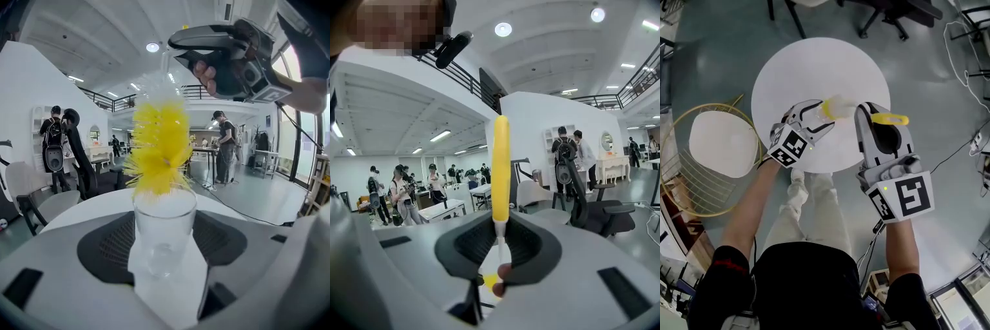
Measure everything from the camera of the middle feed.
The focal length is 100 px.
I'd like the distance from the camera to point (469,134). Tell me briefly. Roughly 4.2 m from the viewpoint.
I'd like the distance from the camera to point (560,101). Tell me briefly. Roughly 2.4 m from the viewpoint.
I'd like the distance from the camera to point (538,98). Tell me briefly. Roughly 2.7 m from the viewpoint.
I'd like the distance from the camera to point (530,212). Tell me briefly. Roughly 1.8 m from the viewpoint.
